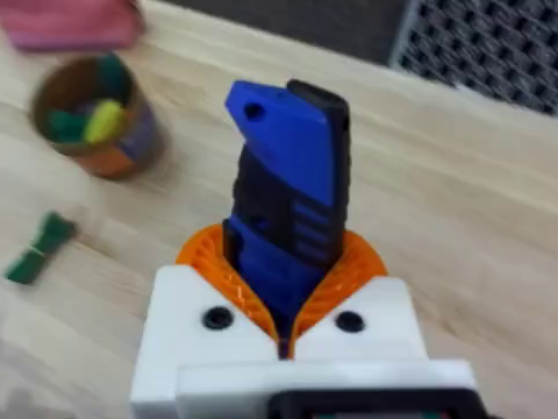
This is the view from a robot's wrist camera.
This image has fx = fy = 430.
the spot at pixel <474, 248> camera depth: 50 cm
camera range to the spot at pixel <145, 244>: 54 cm
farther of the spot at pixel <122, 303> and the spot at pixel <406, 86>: The spot at pixel <406, 86>
